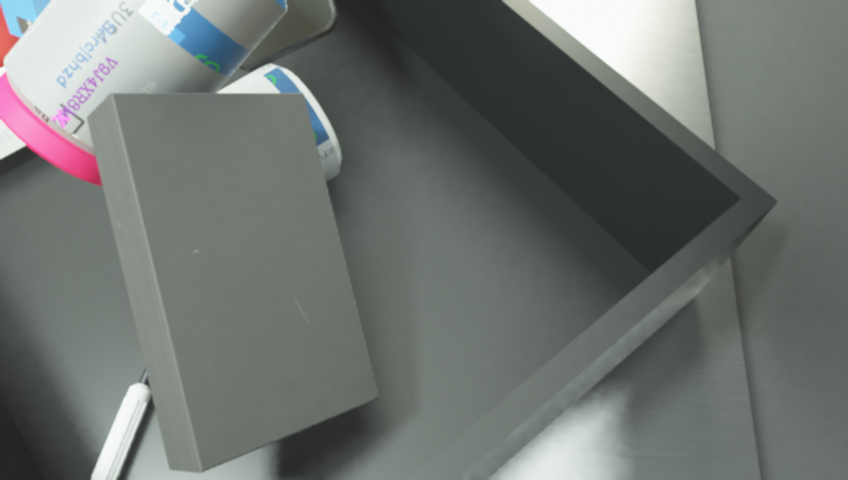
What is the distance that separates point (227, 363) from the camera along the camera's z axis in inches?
12.55

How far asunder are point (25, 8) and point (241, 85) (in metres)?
0.176

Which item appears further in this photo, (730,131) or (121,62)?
(730,131)

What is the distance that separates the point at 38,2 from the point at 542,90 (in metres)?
0.349

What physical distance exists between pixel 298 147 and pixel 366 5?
253 millimetres

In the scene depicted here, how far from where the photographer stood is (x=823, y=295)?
355 millimetres

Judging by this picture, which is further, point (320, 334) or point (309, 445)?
point (309, 445)

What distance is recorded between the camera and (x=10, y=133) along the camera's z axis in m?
0.482

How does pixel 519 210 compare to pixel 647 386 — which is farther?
pixel 519 210

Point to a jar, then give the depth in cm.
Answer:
(119, 60), 32.6 cm

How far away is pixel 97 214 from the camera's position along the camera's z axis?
48.3cm

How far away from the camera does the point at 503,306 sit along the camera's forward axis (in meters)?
0.450

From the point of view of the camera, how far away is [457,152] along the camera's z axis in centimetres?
50.8

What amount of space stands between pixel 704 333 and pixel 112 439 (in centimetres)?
37.0

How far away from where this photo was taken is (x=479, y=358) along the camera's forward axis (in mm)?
433

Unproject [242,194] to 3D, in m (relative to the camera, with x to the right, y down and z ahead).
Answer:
(-0.091, -0.023, 0.342)

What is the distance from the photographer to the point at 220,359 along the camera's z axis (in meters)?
0.317

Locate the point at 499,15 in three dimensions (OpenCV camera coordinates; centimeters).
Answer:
(4.7, -14.1, 43.0)
